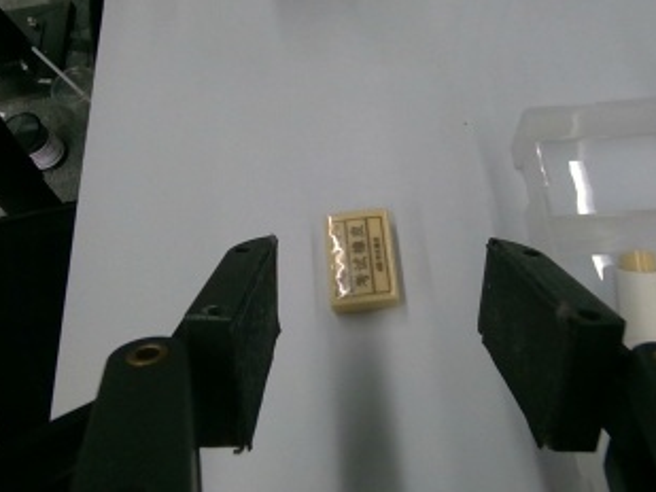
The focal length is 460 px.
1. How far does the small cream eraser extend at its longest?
34 millimetres
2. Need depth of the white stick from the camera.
141 millimetres
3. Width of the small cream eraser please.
22 millimetres
